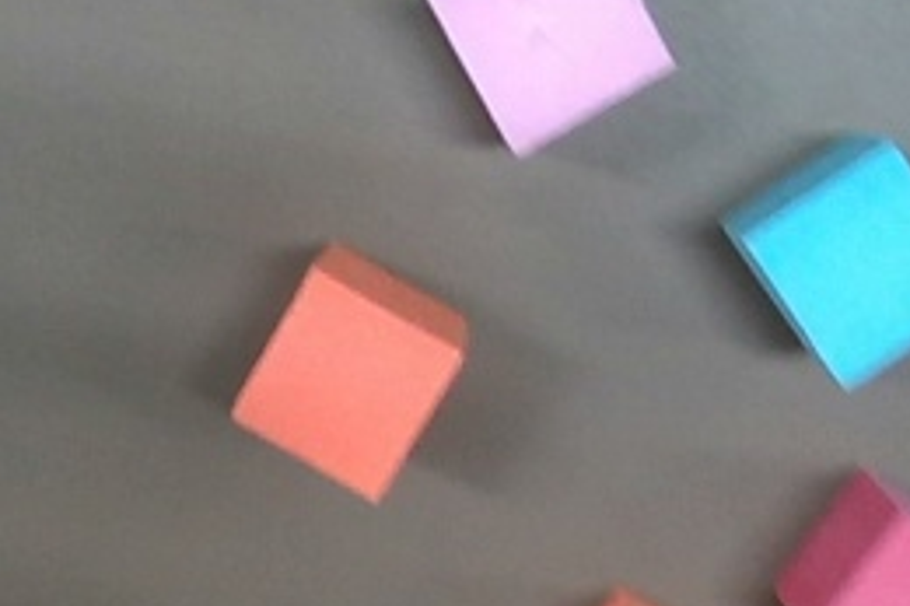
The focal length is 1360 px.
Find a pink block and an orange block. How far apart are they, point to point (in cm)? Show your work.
Pink block: at (890, 593), depth ≈ 46.8 cm
Orange block: at (358, 362), depth ≈ 46.1 cm
Difference across the image ≈ 20.0 cm
Depth difference = 46.8 - 46.1 = 0.7 cm
Straight-line distance = √(difference across the image² + depth difference²) = √(20.0² + 0.7²) = 20.0 cm
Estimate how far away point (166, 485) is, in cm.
53.8
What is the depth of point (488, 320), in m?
0.518
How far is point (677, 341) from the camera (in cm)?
51.6
